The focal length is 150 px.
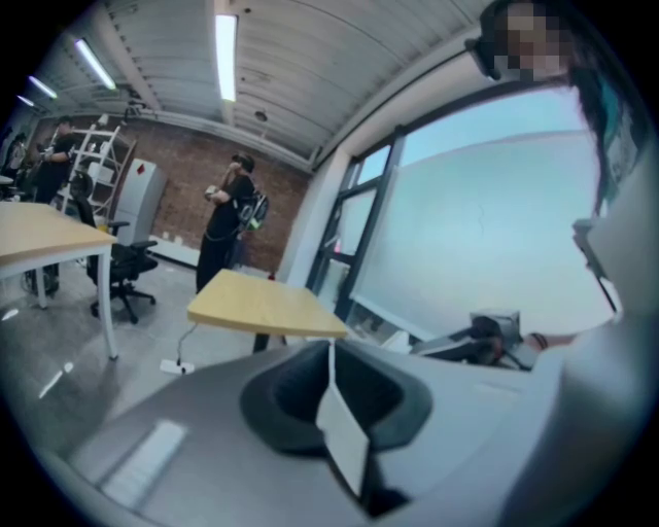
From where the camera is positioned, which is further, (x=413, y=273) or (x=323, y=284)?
(x=323, y=284)

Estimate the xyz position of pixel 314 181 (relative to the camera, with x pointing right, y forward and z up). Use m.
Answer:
(-0.309, 2.697, 1.533)

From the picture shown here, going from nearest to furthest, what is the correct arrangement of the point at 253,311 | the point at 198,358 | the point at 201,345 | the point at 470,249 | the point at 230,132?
the point at 253,311, the point at 470,249, the point at 198,358, the point at 201,345, the point at 230,132

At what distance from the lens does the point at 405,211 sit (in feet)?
3.851

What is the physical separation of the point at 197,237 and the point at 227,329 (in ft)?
6.822

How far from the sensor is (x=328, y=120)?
185.8cm

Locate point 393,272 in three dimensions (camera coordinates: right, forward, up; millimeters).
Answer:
(475, 1127, -67)

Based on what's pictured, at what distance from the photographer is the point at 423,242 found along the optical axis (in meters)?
0.975

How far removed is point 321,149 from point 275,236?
6.353 feet

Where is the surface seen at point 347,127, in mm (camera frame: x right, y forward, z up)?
(216, 1648, 1796)

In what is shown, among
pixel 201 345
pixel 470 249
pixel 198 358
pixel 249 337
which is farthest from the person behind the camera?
pixel 249 337

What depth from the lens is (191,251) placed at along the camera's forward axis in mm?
2310

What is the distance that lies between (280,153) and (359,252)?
100.22 inches

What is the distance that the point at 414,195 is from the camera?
1128 mm

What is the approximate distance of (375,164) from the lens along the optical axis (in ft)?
5.763

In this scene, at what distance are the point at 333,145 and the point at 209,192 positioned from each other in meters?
1.937

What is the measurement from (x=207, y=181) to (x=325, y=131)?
229.7cm

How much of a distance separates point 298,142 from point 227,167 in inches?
56.63

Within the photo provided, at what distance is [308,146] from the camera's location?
102.75 inches

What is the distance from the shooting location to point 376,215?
4.355 ft

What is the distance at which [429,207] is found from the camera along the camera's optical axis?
0.985m

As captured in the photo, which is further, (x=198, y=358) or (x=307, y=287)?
(x=307, y=287)

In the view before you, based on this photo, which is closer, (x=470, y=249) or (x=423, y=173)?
(x=470, y=249)
